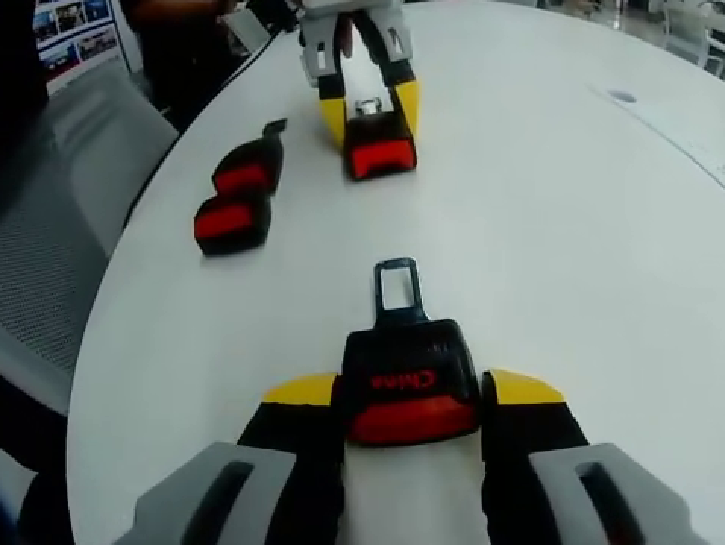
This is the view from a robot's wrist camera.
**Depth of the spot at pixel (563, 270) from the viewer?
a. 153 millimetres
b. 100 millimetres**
a. 153 millimetres

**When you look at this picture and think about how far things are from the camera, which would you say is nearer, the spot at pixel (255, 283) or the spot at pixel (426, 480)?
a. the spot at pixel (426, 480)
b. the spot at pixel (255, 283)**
a. the spot at pixel (426, 480)

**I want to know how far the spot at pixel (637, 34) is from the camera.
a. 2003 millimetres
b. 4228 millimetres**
a. 2003 millimetres

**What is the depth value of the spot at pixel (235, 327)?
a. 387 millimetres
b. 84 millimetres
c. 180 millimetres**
c. 180 millimetres

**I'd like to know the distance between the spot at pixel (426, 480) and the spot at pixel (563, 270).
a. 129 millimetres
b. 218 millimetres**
a. 129 millimetres

